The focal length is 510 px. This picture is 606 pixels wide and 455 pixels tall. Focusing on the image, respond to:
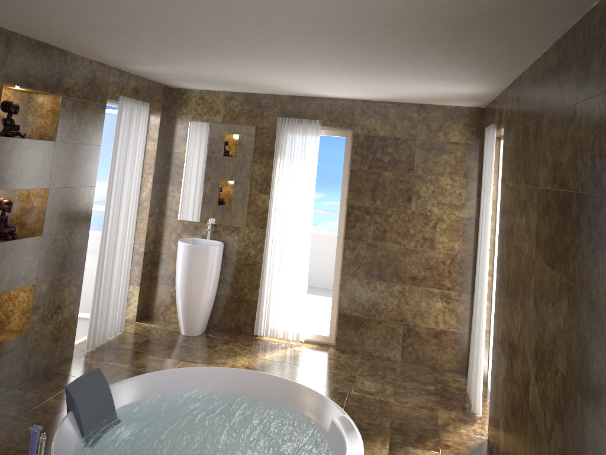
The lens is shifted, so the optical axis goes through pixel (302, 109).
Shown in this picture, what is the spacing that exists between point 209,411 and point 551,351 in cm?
233

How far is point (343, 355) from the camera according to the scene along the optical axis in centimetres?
491

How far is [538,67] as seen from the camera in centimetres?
282

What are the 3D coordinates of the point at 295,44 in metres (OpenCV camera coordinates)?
(-0.04, -0.39, 3.07)

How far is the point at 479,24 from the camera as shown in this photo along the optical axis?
2.34m

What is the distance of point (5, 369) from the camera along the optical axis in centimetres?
361

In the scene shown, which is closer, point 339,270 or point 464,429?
point 464,429

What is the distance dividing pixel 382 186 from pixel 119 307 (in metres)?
2.80

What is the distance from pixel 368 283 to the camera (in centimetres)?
505

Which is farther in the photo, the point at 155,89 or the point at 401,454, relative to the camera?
the point at 155,89

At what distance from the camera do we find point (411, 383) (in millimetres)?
4425

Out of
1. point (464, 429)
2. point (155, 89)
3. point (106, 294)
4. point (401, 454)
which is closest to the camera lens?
point (401, 454)

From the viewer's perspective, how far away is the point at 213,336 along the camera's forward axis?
5.12 m

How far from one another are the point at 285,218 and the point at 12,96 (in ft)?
9.02

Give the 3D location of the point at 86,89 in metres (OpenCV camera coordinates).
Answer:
(-1.81, -0.17, 4.27)

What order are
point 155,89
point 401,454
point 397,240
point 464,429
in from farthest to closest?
point 155,89 → point 397,240 → point 464,429 → point 401,454

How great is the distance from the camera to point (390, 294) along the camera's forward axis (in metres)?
5.00

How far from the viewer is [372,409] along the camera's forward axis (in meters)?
3.61

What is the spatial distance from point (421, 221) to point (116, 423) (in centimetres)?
308

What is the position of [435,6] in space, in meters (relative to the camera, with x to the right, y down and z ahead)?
(0.56, -0.43, 2.15)

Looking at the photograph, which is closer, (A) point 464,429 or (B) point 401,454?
(B) point 401,454

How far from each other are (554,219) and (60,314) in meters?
3.79

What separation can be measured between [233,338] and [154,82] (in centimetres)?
272
